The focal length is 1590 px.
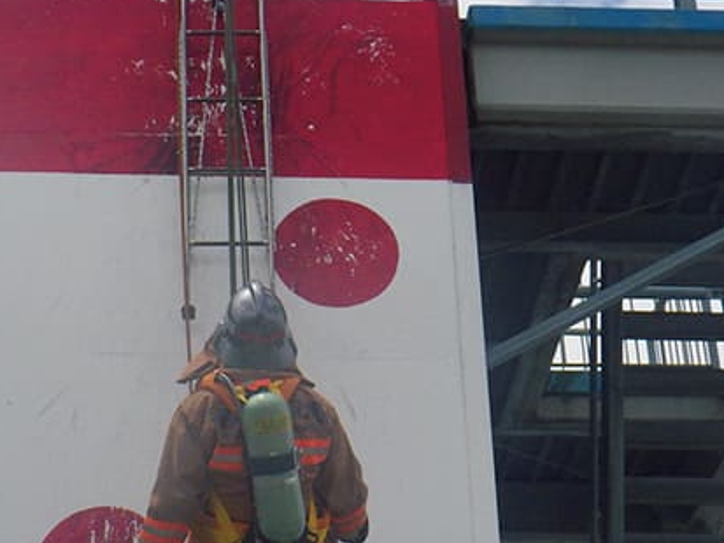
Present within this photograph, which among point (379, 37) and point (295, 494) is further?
point (379, 37)

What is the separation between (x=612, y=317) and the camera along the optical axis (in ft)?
40.4

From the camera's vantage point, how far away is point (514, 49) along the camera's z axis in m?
10.2

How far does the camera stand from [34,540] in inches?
320

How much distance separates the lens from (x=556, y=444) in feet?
47.2

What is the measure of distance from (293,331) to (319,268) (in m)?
0.44

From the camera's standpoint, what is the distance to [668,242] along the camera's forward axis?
11581 millimetres

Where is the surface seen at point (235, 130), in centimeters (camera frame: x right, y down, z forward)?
(-71, -80, 897)

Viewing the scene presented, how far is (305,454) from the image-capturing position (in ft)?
23.1

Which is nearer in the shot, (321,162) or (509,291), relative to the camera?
(321,162)

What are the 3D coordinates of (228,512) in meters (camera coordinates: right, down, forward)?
(-0.59, 1.07, 7.03)

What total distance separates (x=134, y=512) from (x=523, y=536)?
7477 mm

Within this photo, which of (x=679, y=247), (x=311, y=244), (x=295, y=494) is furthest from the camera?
(x=679, y=247)

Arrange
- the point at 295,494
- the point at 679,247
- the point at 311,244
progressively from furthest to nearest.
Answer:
the point at 679,247 > the point at 311,244 > the point at 295,494

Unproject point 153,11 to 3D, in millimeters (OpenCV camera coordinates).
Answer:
(-1322, -1653, 10008)

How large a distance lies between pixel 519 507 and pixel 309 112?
648 cm

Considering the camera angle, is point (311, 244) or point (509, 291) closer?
point (311, 244)

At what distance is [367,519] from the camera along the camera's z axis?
7.61 meters

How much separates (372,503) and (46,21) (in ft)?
12.2

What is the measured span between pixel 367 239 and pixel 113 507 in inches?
85.5

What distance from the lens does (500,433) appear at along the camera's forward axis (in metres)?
14.0

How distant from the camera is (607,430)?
40.2 feet

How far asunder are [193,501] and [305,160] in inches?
122
